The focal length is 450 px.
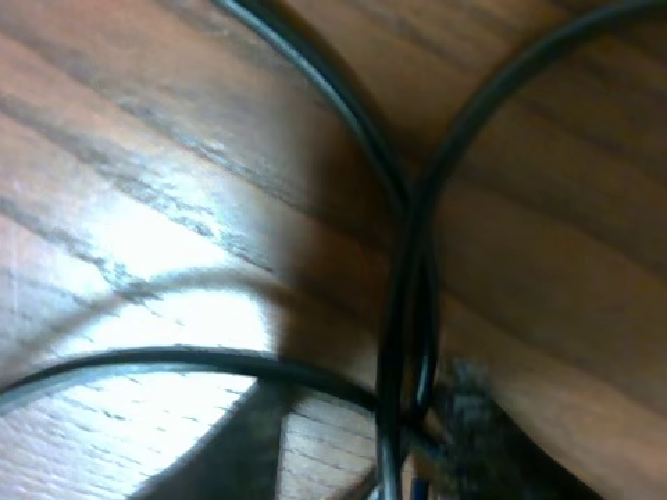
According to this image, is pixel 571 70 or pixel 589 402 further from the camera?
pixel 589 402

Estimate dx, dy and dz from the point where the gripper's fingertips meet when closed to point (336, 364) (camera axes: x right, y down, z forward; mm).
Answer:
(-3, -10, 2)

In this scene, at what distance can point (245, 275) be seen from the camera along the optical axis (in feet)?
0.296

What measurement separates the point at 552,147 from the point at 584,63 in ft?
0.049

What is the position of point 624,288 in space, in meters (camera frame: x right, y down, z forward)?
(0.060, 0.008, 0.089)

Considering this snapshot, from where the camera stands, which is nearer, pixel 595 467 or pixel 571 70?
pixel 571 70

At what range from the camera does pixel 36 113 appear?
81mm

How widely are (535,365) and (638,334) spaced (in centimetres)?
2.2

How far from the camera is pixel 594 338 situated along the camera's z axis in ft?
0.305

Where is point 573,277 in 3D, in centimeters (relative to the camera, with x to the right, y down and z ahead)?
(4.8, 0.5, 8.9)

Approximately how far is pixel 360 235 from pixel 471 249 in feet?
0.072

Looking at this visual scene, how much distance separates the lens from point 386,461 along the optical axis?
0.314 feet

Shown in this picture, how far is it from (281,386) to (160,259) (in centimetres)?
3.7

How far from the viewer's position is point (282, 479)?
0.352 ft

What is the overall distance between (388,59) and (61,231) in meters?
0.069

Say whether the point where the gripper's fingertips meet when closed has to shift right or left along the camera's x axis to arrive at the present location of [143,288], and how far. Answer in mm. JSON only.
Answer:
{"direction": "left", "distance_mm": 42}

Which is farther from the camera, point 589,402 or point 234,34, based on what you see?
point 589,402

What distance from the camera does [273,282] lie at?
0.297 feet

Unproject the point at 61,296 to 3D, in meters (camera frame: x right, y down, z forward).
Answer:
(-0.055, 0.009, 0.093)

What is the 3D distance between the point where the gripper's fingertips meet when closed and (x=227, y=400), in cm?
2.8

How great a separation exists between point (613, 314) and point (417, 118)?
0.191ft

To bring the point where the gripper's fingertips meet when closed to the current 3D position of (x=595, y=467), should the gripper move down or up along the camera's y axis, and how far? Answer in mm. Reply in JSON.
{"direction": "down", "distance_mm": 18}

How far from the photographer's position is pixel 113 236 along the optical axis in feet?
0.289

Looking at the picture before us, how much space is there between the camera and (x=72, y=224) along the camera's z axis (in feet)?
0.287

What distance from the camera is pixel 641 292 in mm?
89
